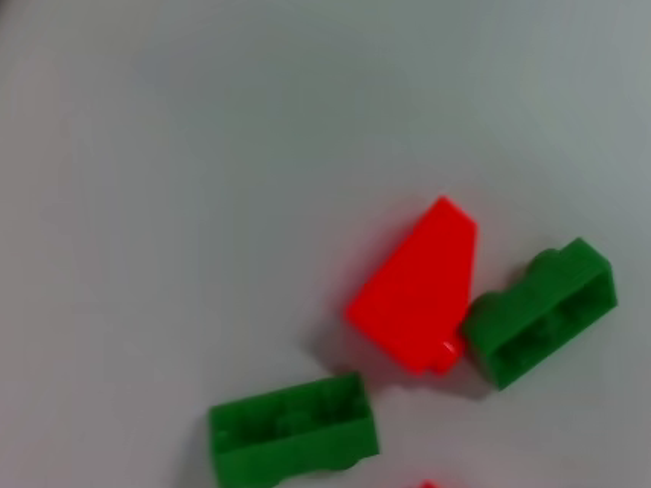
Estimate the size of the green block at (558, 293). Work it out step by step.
Real size ≈ 3.2 cm
Edge pixels: (475, 355), (605, 259)
Size in the image = sqrt((605 - 475)^2 + (355 - 259)^2) = 162 px
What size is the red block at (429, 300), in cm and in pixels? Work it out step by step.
Real size ≈ 2.7 cm
Edge pixels: (387, 351), (475, 246)
Size in the image = sqrt((475 - 387)^2 + (351 - 246)^2) = 137 px
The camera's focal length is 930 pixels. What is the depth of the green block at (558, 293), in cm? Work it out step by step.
Depth = focal length * real size / size in the image = 930 * 3.2 / 162 = 18.4 cm
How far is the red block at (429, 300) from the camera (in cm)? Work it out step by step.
Depth = focal length * real size / size in the image = 930 * 2.7 / 137 = 18.3 cm
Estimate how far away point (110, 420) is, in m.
0.188
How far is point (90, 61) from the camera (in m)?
0.202
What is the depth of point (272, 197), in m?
0.198
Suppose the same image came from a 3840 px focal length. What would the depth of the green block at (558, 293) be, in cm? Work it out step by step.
Depth = focal length * real size / size in the image = 3840 * 3.2 / 162 = 75.9 cm
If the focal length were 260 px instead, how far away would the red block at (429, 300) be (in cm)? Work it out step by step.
Depth = focal length * real size / size in the image = 260 * 2.7 / 137 = 5.1 cm
